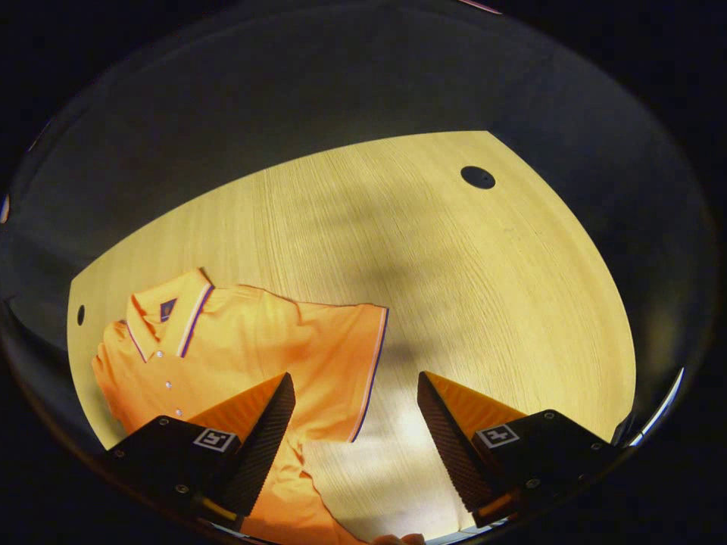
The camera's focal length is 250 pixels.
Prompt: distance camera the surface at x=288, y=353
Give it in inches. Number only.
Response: 8.8

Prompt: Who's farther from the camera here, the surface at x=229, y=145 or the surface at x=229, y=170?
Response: surface at x=229, y=170

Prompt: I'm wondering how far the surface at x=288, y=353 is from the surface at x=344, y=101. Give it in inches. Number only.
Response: 14.1

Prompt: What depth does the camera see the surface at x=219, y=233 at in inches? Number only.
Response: 11.9

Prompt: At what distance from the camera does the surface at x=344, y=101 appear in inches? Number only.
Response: 9.8

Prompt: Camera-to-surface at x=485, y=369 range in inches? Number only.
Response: 7.9

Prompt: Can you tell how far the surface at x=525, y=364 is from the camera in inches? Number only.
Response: 7.8

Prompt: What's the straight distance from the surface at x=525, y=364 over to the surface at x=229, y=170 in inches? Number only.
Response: 19.4

